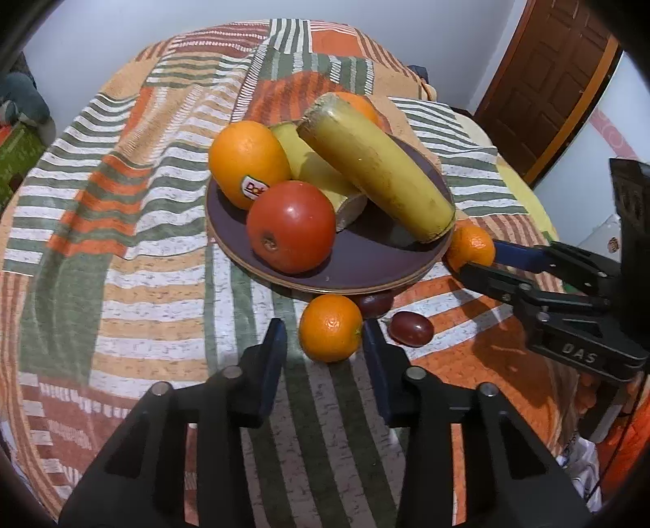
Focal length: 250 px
estimated depth of the surface at <149, 202> ... 6.4 inches.
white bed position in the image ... Not visible.
range to the surface at <437, 367> ... 5.0 inches.
lens-to-sticker distance ... 5.3 inches.
small orange position in the image ... <331, 327>
